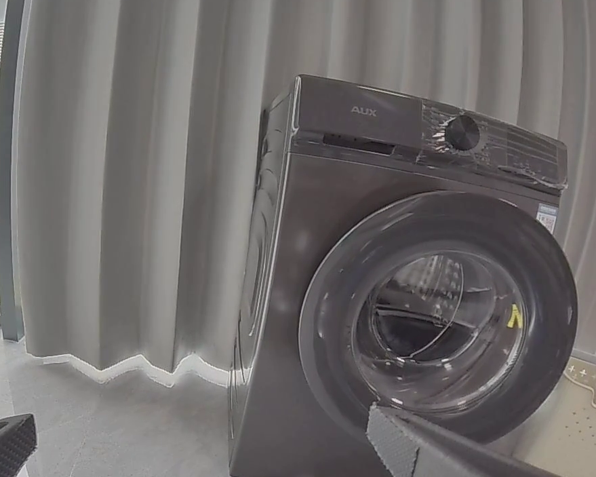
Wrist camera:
checking depth order, the surface at (230, 421) or the surface at (489, 347) nearer the camera? Answer in a sentence.
Answer:
It's the surface at (489, 347).
Distance between the surface at (184, 43) and the surface at (281, 46) please
Tell me briefly.
Answer:
Just about 25.8 cm.
Given the surface at (498, 282) and the surface at (281, 46), return the one farther from the camera. Tell me briefly.
Answer:
The surface at (281, 46), by depth.
Tell me how far into the scene the surface at (287, 45) sits, measured from the camera. Answer in a sentence.
Answer:
It's about 89.8 cm away.
